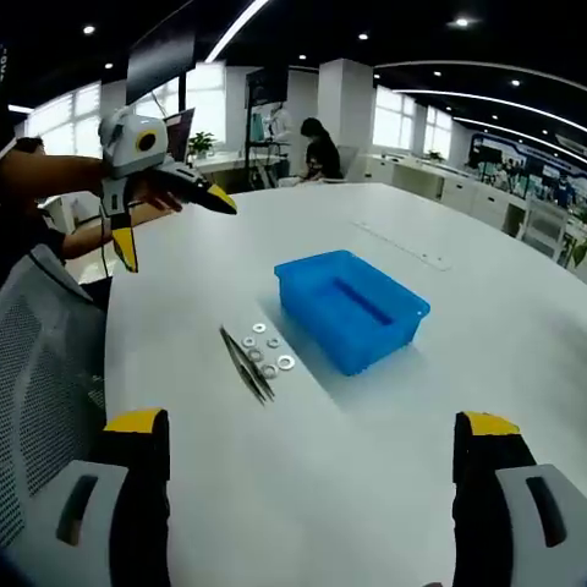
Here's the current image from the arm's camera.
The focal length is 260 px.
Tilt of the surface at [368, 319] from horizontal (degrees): 1 deg
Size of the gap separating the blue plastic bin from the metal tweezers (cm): 7 cm
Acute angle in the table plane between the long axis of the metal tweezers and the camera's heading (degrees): 34 deg
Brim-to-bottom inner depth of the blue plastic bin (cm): 5 cm
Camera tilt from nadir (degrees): 55 deg
